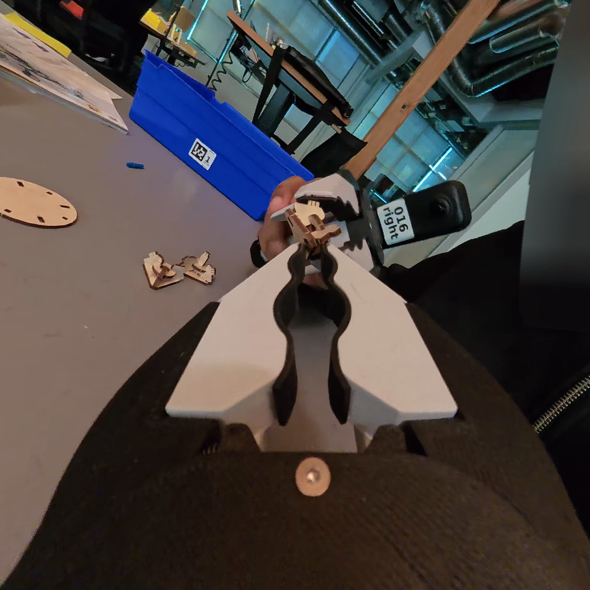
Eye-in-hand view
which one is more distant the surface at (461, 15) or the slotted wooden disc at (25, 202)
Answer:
the surface at (461, 15)
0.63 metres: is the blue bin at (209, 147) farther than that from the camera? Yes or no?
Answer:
no
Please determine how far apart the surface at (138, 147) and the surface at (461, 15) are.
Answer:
3.082 metres
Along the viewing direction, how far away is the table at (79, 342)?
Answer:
0.174 metres
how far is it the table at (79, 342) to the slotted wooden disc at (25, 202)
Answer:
0.123 metres
